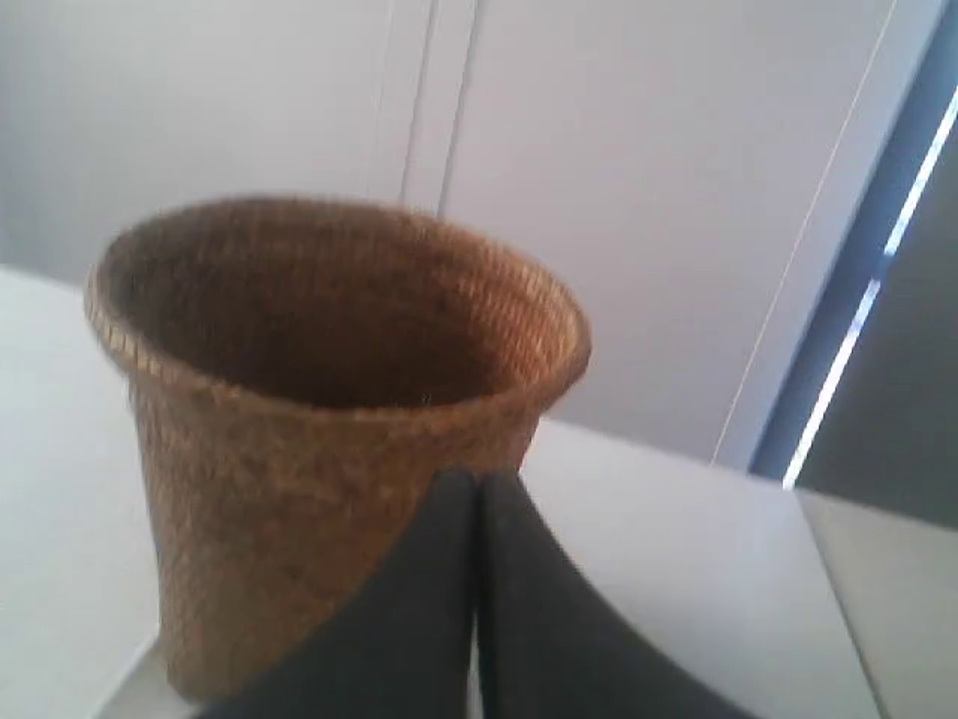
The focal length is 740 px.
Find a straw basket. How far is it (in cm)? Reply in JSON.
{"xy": [318, 352], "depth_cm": 53.6}
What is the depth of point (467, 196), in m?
1.074
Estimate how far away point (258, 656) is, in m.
0.402
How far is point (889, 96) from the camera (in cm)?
88.4
